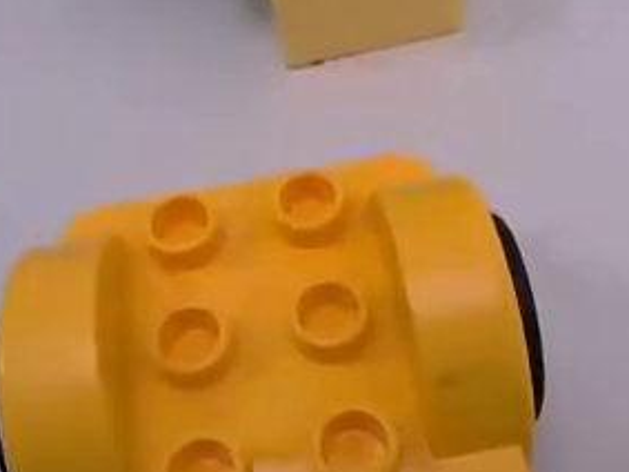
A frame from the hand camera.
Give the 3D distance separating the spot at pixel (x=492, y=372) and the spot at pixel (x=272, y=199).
0.04 m
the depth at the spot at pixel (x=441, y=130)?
0.14 m
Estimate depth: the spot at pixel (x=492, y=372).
0.09 m
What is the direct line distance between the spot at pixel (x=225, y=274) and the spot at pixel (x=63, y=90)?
0.07 m
